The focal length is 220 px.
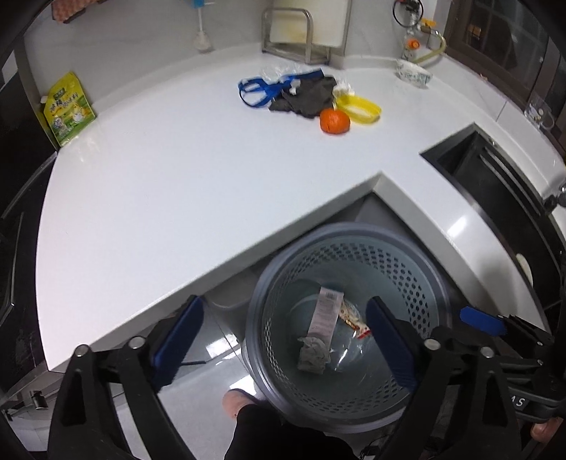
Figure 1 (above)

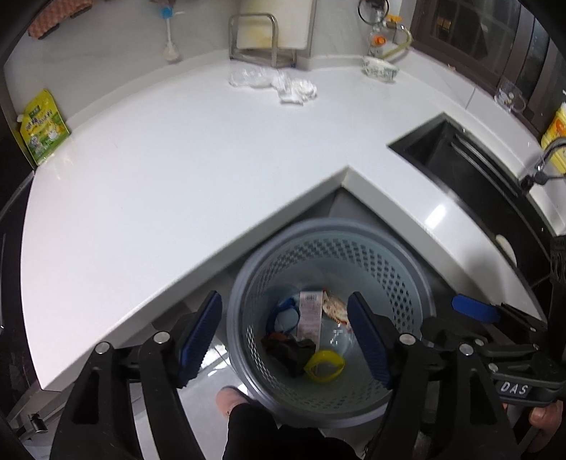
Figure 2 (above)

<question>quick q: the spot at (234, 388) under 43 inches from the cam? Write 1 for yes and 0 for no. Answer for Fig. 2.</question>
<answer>1</answer>
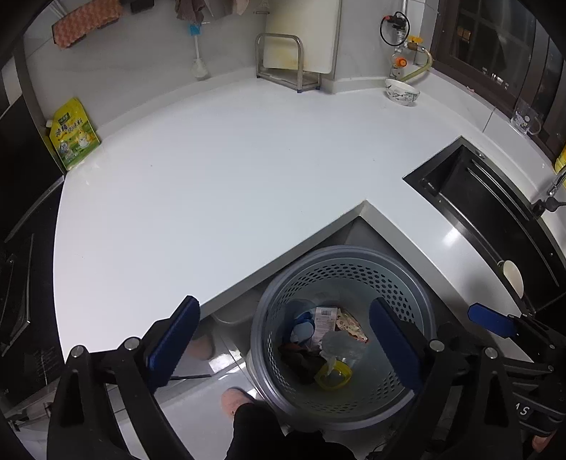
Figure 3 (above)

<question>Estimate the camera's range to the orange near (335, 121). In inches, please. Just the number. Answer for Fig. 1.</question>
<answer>10.4</answer>
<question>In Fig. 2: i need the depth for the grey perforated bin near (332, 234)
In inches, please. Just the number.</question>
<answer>11.8</answer>
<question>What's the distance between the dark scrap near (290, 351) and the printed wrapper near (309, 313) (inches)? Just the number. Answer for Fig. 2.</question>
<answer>5.2</answer>
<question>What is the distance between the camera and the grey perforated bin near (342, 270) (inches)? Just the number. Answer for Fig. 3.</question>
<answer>14.0</answer>
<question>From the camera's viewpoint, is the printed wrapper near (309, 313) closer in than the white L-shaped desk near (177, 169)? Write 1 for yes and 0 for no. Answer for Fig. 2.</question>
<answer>0</answer>
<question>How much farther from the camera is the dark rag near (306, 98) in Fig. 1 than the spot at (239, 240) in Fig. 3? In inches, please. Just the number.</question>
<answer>2.0</answer>
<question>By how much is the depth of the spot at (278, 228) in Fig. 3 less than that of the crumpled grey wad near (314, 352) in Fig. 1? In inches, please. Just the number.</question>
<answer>5.3</answer>
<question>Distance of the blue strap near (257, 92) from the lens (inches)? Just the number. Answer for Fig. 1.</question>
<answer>13.8</answer>
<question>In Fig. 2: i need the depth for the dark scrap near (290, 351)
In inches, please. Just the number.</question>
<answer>12.9</answer>
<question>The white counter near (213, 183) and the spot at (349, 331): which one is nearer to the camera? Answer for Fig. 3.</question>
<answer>white counter near (213, 183)</answer>
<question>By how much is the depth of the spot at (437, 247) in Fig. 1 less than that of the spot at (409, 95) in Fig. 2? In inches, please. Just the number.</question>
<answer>10.2</answer>
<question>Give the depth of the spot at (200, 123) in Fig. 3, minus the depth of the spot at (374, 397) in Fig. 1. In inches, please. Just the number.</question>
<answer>7.8</answer>
